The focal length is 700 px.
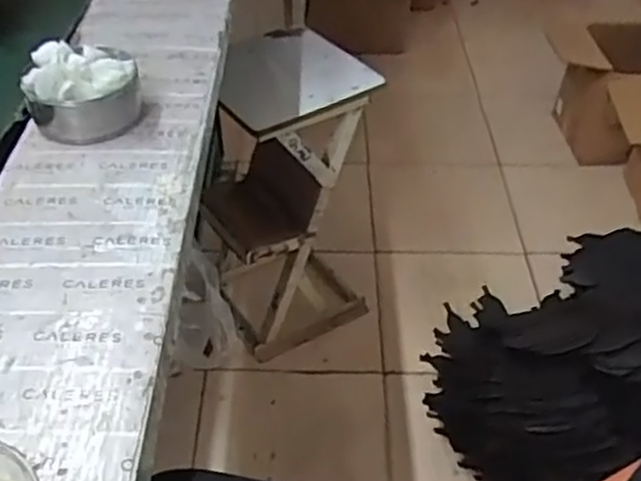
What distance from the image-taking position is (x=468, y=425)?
1.321 meters

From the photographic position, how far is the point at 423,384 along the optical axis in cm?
152.9

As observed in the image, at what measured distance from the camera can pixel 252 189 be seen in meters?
1.692

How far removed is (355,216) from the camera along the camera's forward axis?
2.022 meters

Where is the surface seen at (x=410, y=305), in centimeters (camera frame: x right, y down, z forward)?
(23.2, 16.9, 182.3)

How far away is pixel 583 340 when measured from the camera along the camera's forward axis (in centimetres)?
142.9

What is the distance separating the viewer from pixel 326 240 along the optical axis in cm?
190.6

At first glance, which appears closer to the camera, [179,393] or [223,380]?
[179,393]

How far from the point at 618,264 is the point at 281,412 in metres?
0.884

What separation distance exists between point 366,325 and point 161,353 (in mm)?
1199

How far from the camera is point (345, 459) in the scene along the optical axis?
1455 millimetres

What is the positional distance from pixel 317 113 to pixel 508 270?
85.9 cm

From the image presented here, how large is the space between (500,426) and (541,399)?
0.311 ft

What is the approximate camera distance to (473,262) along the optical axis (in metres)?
1.946

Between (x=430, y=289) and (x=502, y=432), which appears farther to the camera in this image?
(x=430, y=289)

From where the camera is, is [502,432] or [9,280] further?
[502,432]

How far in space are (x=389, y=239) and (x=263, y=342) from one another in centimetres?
51.1

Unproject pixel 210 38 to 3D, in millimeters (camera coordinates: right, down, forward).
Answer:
(-149, -272, 969)

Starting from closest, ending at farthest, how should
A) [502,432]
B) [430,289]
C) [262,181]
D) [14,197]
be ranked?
[14,197], [502,432], [262,181], [430,289]

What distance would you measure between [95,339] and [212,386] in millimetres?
1003

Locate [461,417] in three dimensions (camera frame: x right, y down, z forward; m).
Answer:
(0.271, 0.340, 1.345)

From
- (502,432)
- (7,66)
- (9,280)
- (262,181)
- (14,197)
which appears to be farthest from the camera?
(262,181)

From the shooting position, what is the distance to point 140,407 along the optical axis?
518 mm
